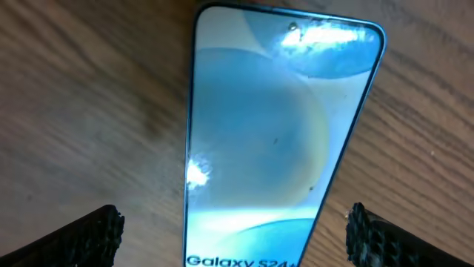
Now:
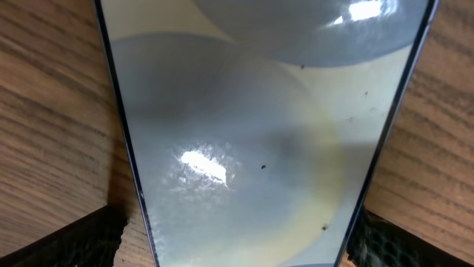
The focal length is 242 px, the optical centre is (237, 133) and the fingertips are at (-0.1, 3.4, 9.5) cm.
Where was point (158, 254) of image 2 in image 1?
[190, 205]
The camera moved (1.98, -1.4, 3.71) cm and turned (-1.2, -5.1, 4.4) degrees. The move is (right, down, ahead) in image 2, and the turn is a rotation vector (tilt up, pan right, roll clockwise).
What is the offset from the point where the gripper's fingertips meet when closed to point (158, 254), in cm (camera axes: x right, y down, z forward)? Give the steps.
Match in image 1: (190, 205)
Lens distortion: small
Without the rotation = (190, 205) rotated by (1.2, 5.1, -4.4) degrees = (218, 201)
Shift in x = 218 − 158 = 60 px
Pixels from centre = 218 − 237 = -19 px
Depth = (focal length × move right − pixels from centre × move ahead) / shift = (242 × 1.98 − (-19) × 3.71) / 60 = (479.16 − (-70.49)) / 60 = 549.65 / 60 = 9.2 cm
Right of the camera = (x − centre x) × depth / focal length = (158 − 237) × 9.2 / 242 = -3.0 cm
Down from the camera = (y − centre y) × depth / focal length = (254 − 133) × 9.2 / 242 = 4.6 cm
Offset = (right, down, depth) − fingertips = (-3.0, 4.6, 9.2) − (-0.1, 3.4, 9.5) = (-2.9, 1.2, -0.3) cm
If I closed now, would that point be between the fingertips? maybe
